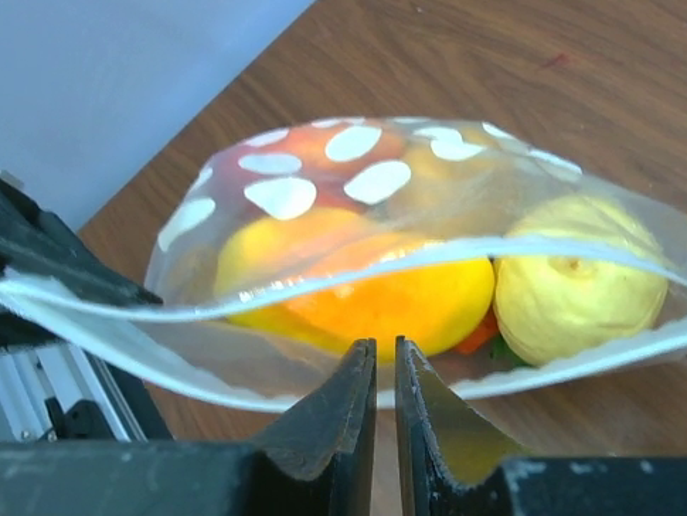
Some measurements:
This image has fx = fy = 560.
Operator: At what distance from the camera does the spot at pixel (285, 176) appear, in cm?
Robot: around 23.4 cm
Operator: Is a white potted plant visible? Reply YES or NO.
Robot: NO
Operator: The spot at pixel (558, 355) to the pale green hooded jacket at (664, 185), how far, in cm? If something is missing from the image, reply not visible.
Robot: not visible
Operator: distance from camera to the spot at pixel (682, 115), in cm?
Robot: around 35.9 cm
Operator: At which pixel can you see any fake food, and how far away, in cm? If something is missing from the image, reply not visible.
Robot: (377, 289), 21.3 cm
